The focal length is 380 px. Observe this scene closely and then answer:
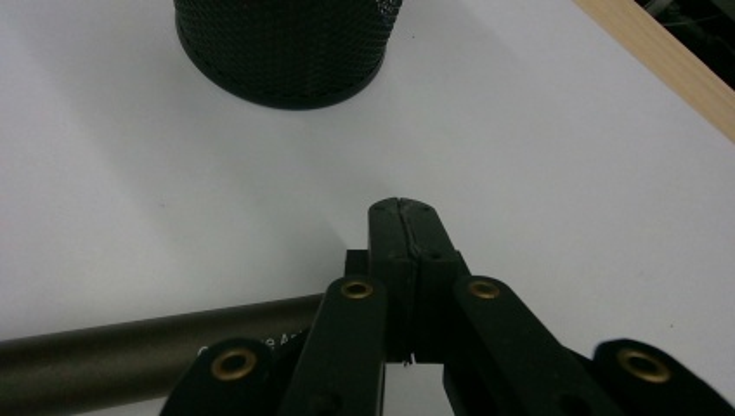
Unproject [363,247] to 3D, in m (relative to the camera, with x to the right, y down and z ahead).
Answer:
(-0.001, 0.013, 0.128)

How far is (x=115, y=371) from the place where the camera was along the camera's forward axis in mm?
83

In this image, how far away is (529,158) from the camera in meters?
0.160

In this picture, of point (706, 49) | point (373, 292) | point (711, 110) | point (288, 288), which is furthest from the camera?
point (706, 49)

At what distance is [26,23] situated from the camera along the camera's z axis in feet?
0.429

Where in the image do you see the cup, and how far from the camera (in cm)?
(278, 52), 12.0 cm

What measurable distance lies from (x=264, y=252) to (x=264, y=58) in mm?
63

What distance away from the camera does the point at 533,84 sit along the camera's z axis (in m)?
0.179

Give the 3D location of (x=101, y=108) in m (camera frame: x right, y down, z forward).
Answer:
(-0.089, -0.033, 0.125)

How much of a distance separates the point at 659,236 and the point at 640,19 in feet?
0.618

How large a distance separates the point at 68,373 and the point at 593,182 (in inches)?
7.42

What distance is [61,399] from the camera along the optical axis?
8.1 centimetres

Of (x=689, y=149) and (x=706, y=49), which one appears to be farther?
(x=706, y=49)

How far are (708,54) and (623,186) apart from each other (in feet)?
5.671

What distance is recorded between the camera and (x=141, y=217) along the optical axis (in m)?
0.115

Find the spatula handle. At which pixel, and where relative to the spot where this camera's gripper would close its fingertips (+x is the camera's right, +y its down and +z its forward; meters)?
[129,356], offset (-0.062, 0.027, -0.028)

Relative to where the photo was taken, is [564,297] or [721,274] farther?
[721,274]

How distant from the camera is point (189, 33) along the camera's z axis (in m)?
0.131

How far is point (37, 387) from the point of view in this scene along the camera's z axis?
3.14 inches
